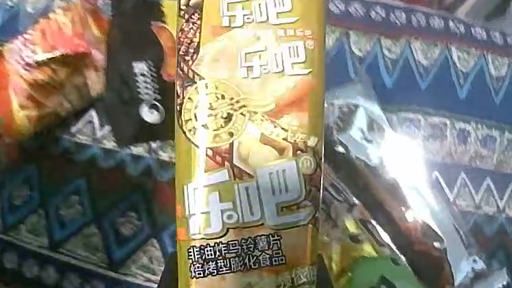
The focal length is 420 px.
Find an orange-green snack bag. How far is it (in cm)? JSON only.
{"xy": [250, 25], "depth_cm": 9.9}
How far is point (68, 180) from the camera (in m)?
0.238
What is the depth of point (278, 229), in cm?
9.5
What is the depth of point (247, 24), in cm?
9.9
